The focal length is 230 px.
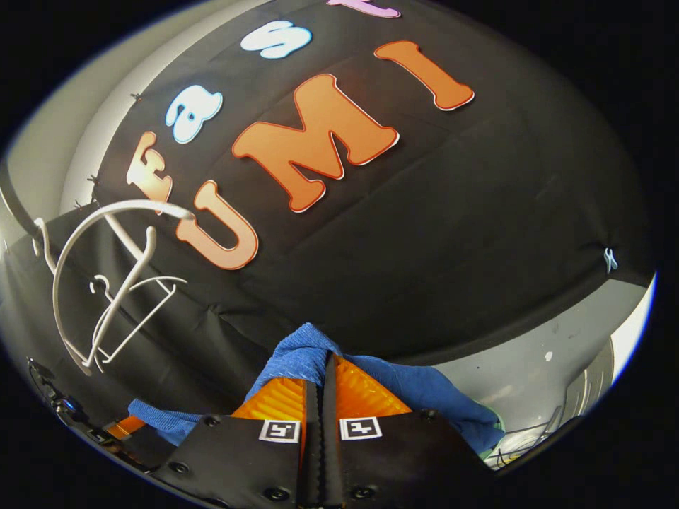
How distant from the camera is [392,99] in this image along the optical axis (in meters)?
0.453

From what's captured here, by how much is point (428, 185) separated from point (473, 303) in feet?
1.866

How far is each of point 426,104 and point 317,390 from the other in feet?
2.237

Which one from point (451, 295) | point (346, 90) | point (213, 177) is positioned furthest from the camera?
point (451, 295)

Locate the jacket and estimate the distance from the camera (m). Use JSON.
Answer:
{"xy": [299, 353], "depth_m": 0.124}

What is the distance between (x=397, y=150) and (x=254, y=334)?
0.960m

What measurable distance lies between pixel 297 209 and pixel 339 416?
24.32 inches

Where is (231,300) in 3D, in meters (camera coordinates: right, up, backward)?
(-0.444, -0.218, -0.846)

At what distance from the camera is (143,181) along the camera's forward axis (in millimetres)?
555

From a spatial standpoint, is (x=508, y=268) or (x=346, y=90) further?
(x=508, y=268)

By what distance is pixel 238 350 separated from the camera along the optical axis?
85.1 cm

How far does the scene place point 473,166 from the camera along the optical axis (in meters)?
0.510

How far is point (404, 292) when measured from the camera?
2.536ft

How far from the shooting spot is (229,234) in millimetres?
674

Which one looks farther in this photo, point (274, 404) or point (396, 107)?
point (396, 107)

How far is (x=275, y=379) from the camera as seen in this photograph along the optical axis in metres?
0.100

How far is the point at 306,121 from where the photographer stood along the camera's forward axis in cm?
50.4

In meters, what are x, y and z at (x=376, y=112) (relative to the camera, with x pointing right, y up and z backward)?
(0.108, 0.416, -0.477)
